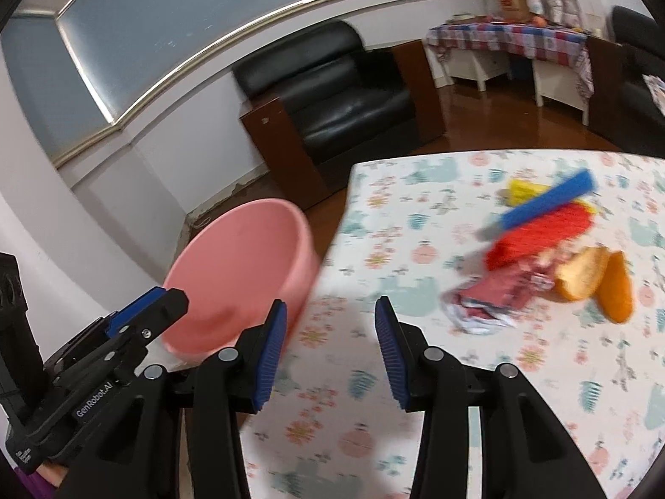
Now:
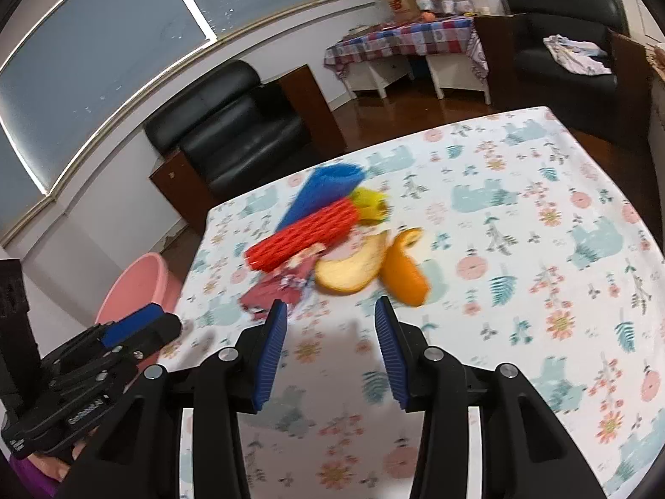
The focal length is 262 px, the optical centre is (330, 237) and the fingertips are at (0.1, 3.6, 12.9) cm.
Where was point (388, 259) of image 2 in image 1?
[607, 275]
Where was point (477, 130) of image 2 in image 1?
[636, 168]
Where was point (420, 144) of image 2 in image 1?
[597, 165]
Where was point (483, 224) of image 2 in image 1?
[650, 260]
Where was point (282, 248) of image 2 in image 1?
[534, 241]
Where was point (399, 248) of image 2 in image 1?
[622, 266]
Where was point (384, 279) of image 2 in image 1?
[598, 293]
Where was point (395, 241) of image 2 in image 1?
[611, 258]
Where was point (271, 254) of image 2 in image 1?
[527, 244]
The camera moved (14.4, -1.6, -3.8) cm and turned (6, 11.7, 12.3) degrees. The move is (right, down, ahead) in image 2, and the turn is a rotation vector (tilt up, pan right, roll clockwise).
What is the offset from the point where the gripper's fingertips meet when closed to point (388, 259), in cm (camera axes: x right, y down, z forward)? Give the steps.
In image 1: (607, 275)
Lens distortion: too large to triangulate
Depth ≈ 17.8 cm
Right of the camera = (x − centre x) × depth / focal length = (388 − 330) × 17.8 / 262 = 3.9 cm
Down from the camera = (y − centre y) × depth / focal length = (259 − 237) × 17.8 / 262 = 1.5 cm
From the fingertips = (right, down, depth) − fingertips = (3.9, 1.5, 17.8) − (0.1, 3.6, 12.9) = (3.8, -2.1, 4.9) cm
Would closing now pinch that exact spot? no
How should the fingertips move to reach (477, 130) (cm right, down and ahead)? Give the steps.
In image 1: (636, 168)
Lens distortion: too large to triangulate
Depth ≈ 25.4 cm
Right of the camera ≈ 17.3 cm
Down from the camera ≈ -12.6 cm
From the fingertips = (right, down, depth) − fingertips = (17.3, -12.6, 25.4) − (0.1, 3.6, 12.9) = (17.2, -16.2, 12.5) cm
Would closing now pinch that exact spot? no
